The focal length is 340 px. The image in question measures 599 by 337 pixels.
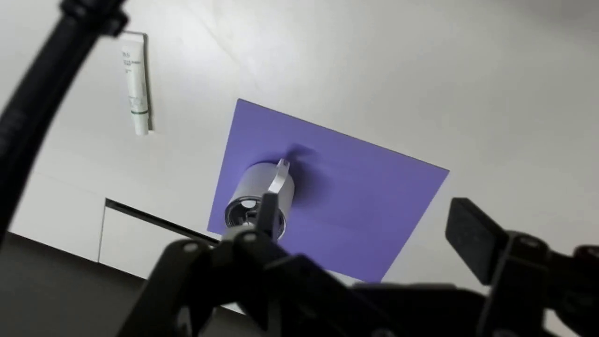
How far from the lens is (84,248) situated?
66.7 centimetres

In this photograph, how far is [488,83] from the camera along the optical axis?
1.424 feet

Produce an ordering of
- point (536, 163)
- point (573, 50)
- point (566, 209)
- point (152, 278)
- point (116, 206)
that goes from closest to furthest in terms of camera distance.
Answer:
1. point (152, 278)
2. point (573, 50)
3. point (536, 163)
4. point (566, 209)
5. point (116, 206)

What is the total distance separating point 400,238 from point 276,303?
0.510 meters

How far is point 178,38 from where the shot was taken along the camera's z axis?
17.64 inches

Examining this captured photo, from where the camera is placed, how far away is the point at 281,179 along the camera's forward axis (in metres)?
0.447

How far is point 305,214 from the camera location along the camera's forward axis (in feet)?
1.861

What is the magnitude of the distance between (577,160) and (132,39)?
0.622 m

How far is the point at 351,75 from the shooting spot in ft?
1.467

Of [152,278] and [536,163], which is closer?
[152,278]

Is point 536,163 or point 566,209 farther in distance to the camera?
point 566,209

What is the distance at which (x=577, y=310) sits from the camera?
114mm

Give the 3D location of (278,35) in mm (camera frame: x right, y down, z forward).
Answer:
(-29, -170, 432)

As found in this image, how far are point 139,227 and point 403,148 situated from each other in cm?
48.0

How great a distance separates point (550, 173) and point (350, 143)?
287 mm

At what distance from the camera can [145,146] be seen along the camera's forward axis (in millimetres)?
538

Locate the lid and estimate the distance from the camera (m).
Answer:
[239, 216], 0.471 m

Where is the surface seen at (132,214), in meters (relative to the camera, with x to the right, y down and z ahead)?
(-0.301, 0.079, 0.613)
